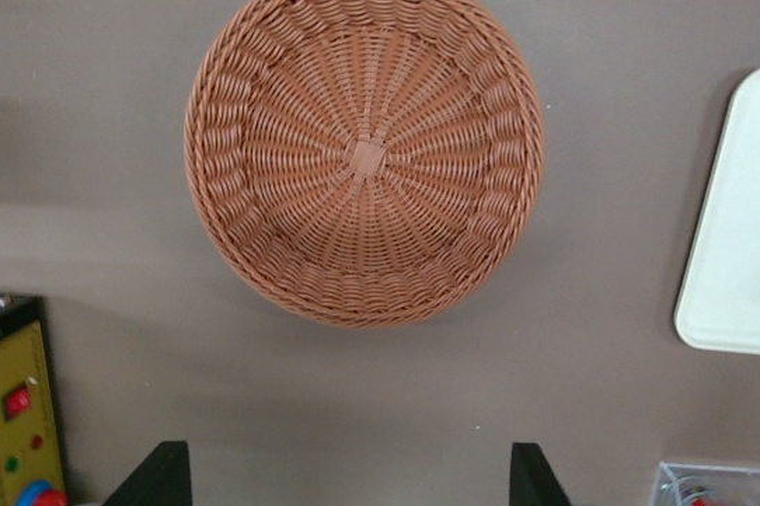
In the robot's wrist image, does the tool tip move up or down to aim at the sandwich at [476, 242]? I don't see the sandwich anywhere in the frame.
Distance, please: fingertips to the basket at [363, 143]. About 362 millimetres.
